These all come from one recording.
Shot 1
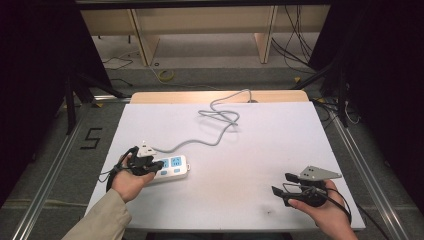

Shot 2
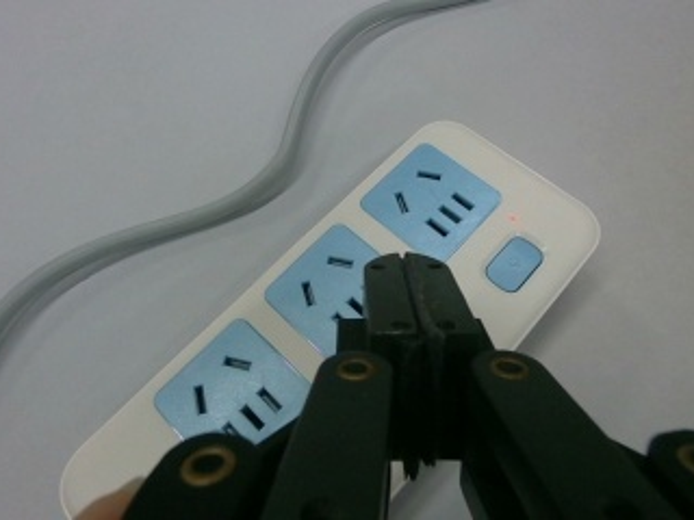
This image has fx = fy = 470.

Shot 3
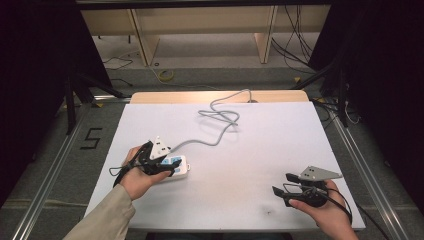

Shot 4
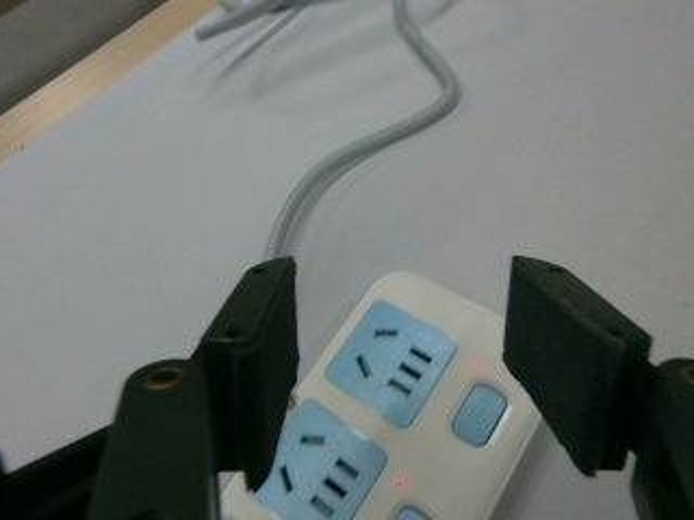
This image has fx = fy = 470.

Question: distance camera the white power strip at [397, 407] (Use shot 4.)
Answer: 15cm

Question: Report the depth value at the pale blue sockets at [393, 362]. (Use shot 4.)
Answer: 16cm

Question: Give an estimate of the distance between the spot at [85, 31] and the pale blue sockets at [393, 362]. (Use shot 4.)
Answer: 236cm

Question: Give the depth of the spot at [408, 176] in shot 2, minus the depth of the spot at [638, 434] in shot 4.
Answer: 9cm

